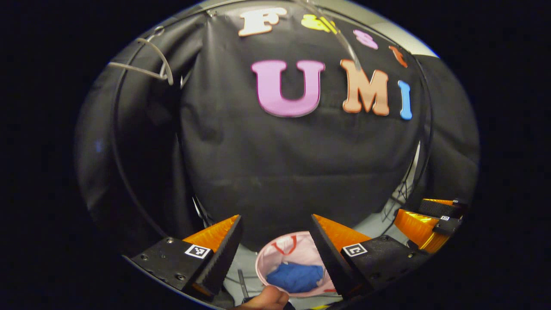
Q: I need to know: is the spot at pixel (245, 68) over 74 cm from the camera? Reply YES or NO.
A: NO
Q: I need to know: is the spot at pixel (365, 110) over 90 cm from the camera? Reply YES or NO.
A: NO
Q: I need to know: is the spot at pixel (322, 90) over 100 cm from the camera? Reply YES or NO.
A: NO
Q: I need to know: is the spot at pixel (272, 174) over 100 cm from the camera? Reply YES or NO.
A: NO
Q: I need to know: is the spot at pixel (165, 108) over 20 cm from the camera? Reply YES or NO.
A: YES
